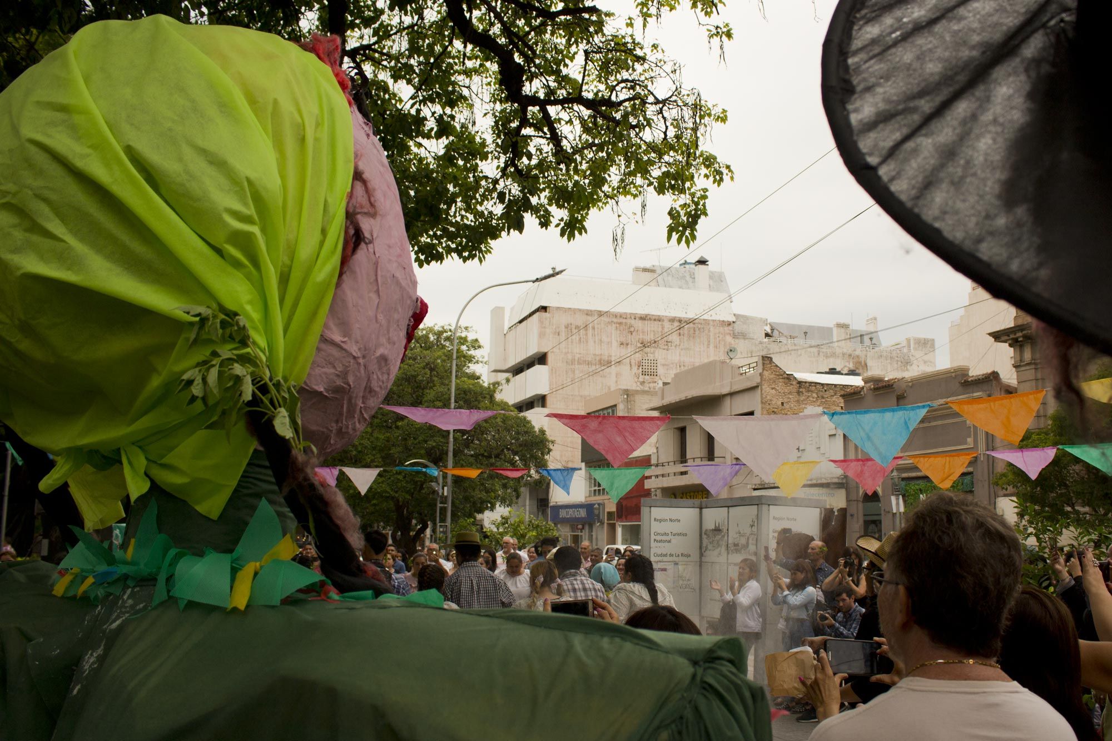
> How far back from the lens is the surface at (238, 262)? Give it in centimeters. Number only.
303.6
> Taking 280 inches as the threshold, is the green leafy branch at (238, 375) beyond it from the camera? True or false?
false
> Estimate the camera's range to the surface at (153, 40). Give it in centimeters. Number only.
309.4
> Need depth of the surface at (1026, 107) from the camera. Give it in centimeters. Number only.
281.9
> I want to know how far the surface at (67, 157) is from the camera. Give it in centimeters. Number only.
304.7
